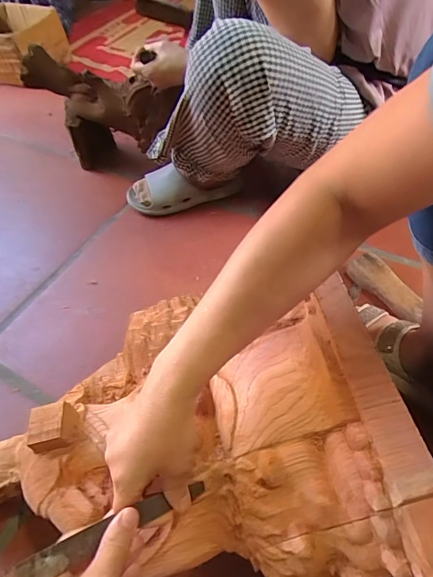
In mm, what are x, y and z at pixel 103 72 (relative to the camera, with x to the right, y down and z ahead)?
(-374, -712, 1325)

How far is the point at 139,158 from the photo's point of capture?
3.167 feet

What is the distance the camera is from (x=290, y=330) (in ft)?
1.382

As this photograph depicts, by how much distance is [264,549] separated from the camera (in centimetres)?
33.9

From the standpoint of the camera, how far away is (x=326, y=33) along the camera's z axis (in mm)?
579

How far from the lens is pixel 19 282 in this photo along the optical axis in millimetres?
767

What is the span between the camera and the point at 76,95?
82.9cm

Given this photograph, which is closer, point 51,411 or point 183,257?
point 51,411

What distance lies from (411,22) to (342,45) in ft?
0.312

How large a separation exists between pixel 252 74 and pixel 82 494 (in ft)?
1.596

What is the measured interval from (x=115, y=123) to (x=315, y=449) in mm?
763

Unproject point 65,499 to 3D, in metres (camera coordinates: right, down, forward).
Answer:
(-0.147, 0.205, 0.391)

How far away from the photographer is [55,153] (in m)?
1.016

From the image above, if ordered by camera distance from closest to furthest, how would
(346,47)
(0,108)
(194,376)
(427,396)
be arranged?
1. (194,376)
2. (427,396)
3. (346,47)
4. (0,108)

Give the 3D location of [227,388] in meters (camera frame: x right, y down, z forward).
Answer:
(0.011, 0.101, 0.406)

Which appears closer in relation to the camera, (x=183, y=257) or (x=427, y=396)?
(x=427, y=396)

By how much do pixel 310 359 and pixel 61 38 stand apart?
1398 millimetres

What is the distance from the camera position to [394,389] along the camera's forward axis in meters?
0.341

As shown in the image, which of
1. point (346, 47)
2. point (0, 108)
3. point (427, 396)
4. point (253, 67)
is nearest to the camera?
point (253, 67)

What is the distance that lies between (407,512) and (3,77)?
58.40 inches

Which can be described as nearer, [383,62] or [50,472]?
[50,472]

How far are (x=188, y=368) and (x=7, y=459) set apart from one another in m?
0.292

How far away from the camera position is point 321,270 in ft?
1.062
